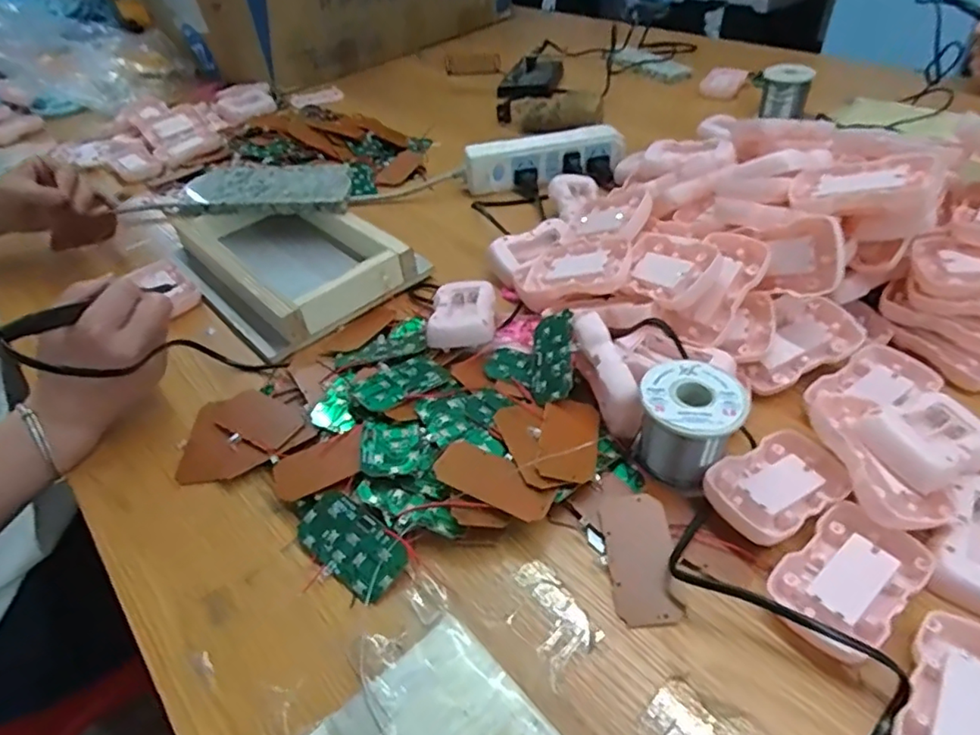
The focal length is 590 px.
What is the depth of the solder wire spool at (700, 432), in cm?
36.9
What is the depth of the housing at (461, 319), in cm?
48.9
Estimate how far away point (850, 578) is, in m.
0.308
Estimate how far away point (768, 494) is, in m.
0.347
